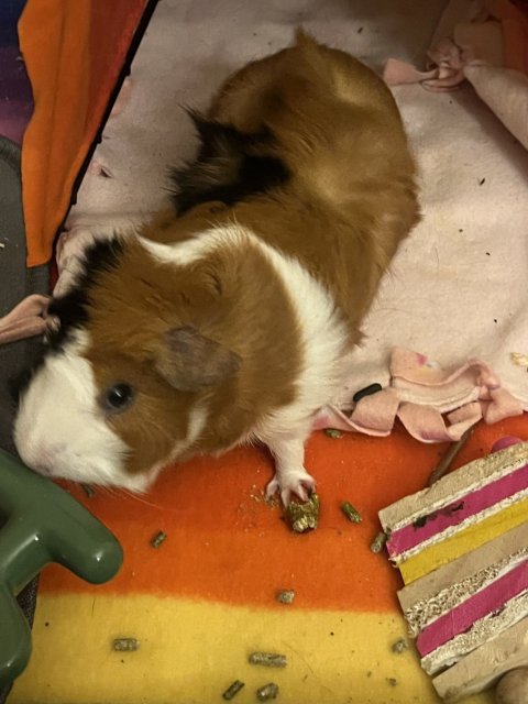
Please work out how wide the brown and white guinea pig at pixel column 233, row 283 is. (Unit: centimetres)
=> About 10.4 cm
